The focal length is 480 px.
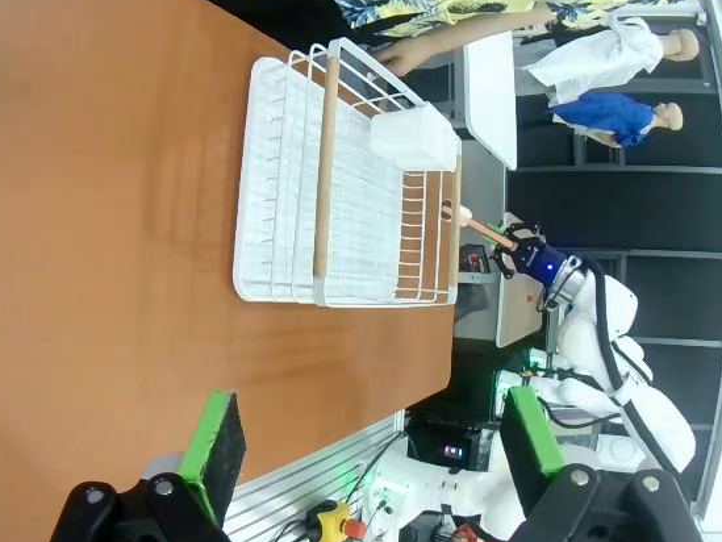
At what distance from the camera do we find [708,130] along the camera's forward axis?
3137 mm

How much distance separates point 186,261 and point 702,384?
4160 millimetres

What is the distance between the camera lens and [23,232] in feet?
1.06

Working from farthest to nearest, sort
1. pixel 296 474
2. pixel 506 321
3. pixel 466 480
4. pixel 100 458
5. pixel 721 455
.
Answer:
pixel 721 455 → pixel 506 321 → pixel 466 480 → pixel 296 474 → pixel 100 458

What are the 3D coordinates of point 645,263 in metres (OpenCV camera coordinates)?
(2.327, -0.057, 3.436)

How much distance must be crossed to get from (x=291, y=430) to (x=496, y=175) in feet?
6.71

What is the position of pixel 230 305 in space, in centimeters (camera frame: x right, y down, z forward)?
(-15.3, 4.1, 54.7)

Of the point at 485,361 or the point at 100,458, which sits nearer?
the point at 100,458

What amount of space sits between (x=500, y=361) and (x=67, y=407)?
216.3 centimetres

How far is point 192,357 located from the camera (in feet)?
1.63

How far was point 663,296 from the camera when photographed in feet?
11.03

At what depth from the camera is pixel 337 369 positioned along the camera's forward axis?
75.3 centimetres

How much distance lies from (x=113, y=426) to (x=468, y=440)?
6.875 ft

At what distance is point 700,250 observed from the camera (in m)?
3.19

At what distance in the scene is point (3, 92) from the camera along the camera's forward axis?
29.2 centimetres

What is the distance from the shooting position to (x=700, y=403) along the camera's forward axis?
317.2cm

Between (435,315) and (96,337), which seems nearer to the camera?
(96,337)

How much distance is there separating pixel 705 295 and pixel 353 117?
12.248ft

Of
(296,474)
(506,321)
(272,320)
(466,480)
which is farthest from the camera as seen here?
(506,321)

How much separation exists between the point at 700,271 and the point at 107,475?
411.1 cm

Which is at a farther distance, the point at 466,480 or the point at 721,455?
the point at 721,455

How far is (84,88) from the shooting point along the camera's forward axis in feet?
1.19

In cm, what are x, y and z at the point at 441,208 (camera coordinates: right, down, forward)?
(18.9, -14.8, 111.0)
